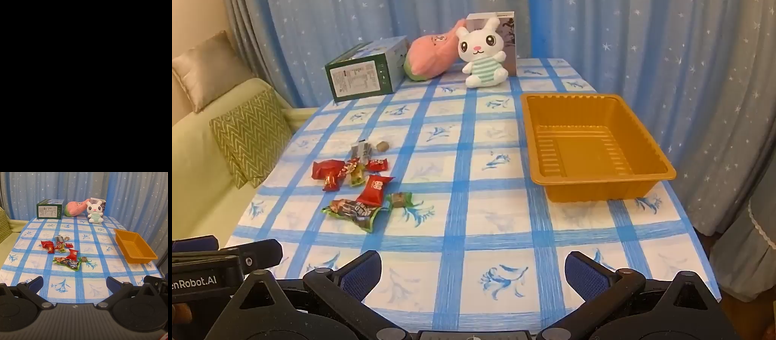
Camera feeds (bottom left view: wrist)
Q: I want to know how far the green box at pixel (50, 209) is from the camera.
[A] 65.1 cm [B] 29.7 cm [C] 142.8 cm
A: A
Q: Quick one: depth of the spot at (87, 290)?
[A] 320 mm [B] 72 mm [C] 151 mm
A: A
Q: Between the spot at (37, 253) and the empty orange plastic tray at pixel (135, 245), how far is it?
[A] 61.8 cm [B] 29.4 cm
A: A
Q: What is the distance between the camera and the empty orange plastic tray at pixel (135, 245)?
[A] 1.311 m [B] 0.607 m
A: B
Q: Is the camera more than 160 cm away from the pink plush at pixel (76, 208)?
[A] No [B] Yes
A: A
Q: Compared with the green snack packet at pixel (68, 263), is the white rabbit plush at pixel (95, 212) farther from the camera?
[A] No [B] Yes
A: B
